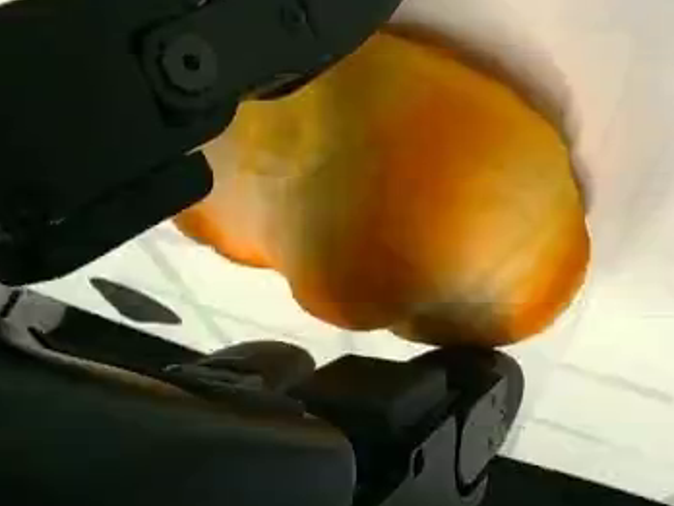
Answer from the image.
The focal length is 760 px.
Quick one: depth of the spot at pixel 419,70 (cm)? About 12.9 centimeters
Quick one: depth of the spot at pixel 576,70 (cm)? About 13.3 centimeters
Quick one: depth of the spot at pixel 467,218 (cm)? About 13.2 centimeters
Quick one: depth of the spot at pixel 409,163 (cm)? About 13.0 centimeters
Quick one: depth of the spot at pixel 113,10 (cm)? About 7.9 centimeters
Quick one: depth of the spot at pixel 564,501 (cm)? About 69.0 centimeters
